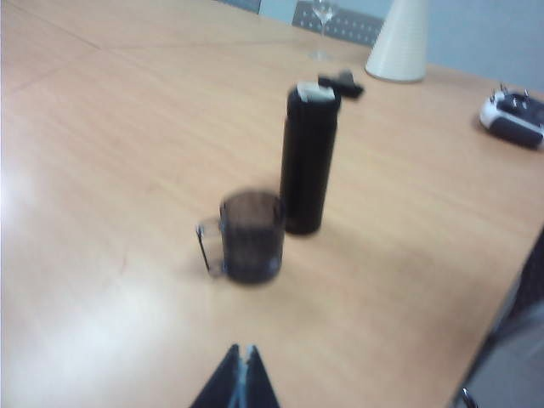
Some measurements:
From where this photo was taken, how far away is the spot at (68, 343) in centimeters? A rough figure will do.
40 cm.
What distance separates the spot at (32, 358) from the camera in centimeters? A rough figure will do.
38 cm.
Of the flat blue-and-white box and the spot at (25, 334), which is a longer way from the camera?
No flat blue-and-white box visible.
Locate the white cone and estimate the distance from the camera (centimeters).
(399, 41), 100 cm
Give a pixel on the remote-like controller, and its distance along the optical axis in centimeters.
(512, 118), 78 cm
